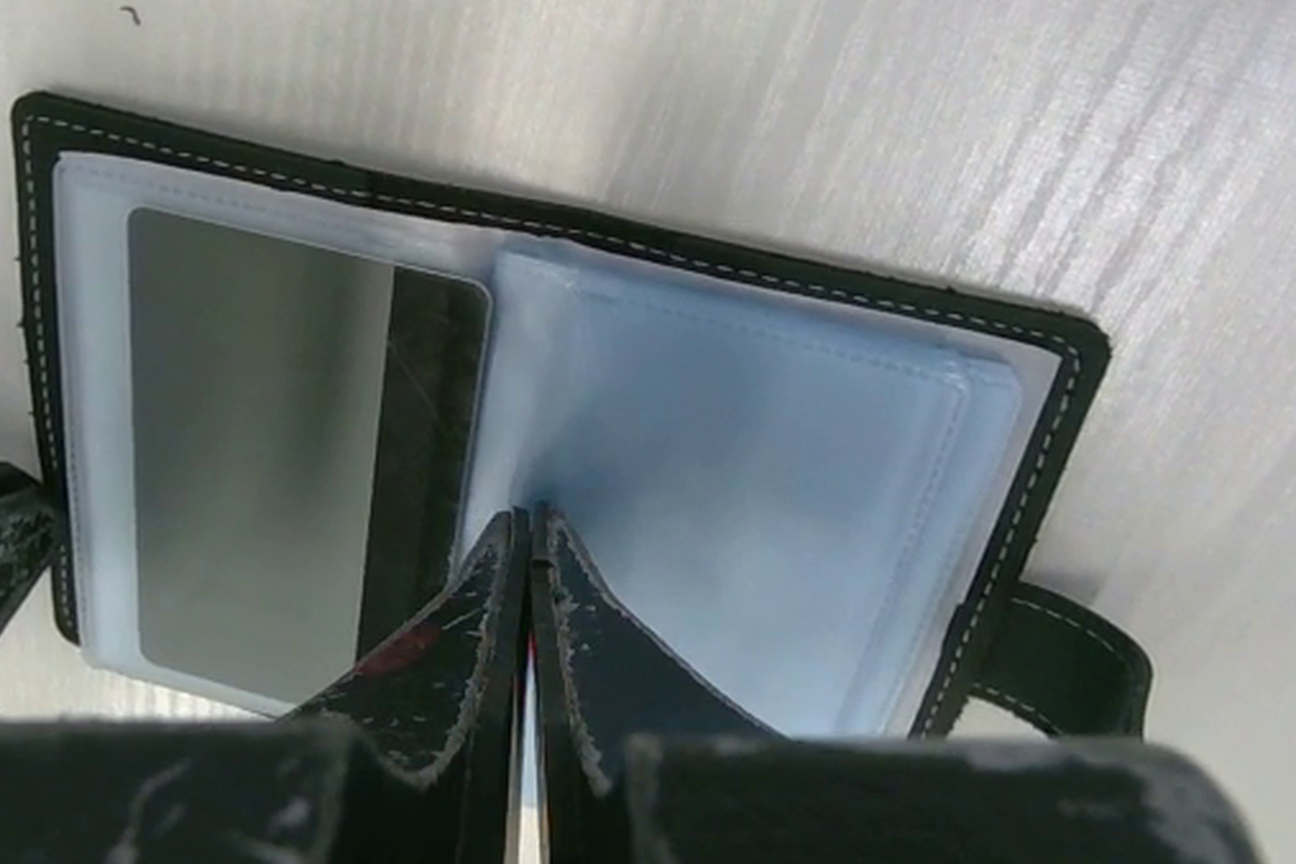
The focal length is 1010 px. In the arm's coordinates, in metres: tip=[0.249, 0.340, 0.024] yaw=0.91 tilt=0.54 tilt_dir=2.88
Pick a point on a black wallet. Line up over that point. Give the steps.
Black wallet: at (305, 366)
Spot straight below the gripper: (542, 509)
Offset right in the image ≈ -0.033 m
Offset up in the image ≈ 0.024 m
Image right, in the arm's axes = (cos(yaw), sin(yaw)) = (cos(0.91), sin(0.91)) = (0.614, 0.790)
Image up, in the arm's axes = (-sin(yaw), cos(yaw)) = (-0.790, 0.614)
Move = offset right × image right + offset up × image up = -0.033 × (0.614, 0.790) + 0.024 × (-0.790, 0.614) = (-0.039, -0.011) m
New position = tip + move = (0.249, 0.340) + (-0.039, -0.011) = (0.210, 0.329) m
Length of the move = √((-0.039)² + (-0.011)²) = 0.041 m
Lined up to begin with (within 0.02 m)? 0.041 ≥ 0.02, so no
